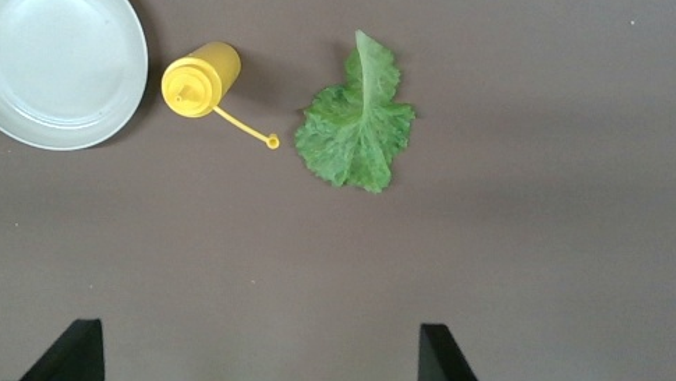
Would pulling the yellow squeeze bottle at (197, 80) toward the green lettuce leaf mean dragging it to the left in the image?
no
Tracing a straight line with your finger from the green lettuce leaf toward the yellow squeeze bottle at (197, 80), do you move left or right?
left
